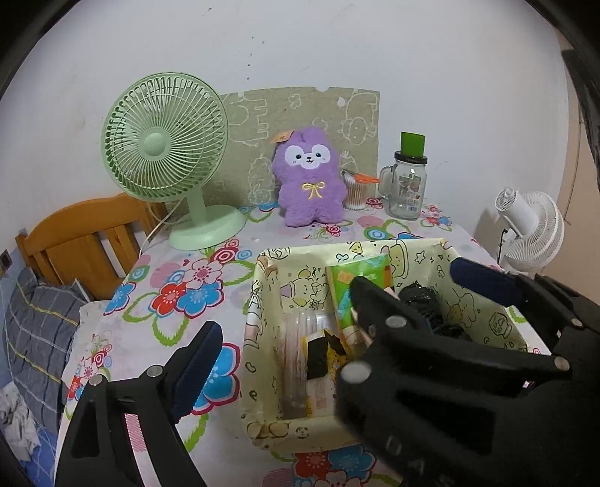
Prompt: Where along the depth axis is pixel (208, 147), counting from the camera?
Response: approximately 29.2 cm

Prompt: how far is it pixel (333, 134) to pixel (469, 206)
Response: approximately 52.1 cm

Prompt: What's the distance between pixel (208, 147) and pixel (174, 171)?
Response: approximately 6.3 cm

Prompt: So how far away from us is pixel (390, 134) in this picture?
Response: approximately 48.3 cm

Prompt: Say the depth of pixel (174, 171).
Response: approximately 28.8 cm

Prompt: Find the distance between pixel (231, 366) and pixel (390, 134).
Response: approximately 58.2 cm

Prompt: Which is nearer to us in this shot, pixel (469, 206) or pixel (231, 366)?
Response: pixel (231, 366)

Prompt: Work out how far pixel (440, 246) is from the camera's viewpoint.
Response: approximately 21.2 cm

